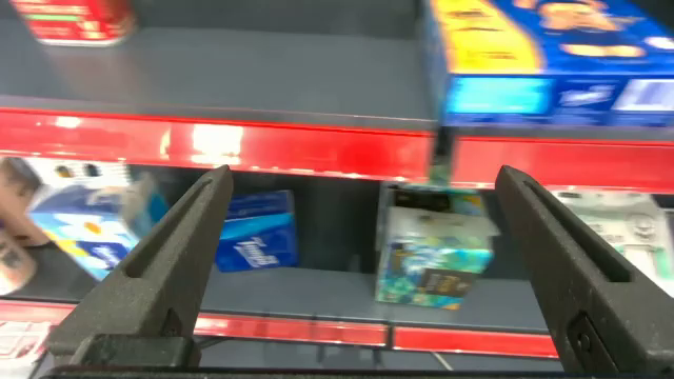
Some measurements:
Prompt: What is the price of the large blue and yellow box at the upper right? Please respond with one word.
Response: The photo does not show the price of that box, so I cannot tell.

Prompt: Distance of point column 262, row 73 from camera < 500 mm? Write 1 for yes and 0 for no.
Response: 1

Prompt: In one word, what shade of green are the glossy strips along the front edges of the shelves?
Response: The strips along the shelf edges are not green; they are red.

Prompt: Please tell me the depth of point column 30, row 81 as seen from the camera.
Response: 291 mm

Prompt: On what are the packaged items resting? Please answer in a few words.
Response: Dark grey shelves

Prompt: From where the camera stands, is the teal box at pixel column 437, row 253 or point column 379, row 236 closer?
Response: the teal box at pixel column 437, row 253

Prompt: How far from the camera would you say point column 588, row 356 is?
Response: 80 mm

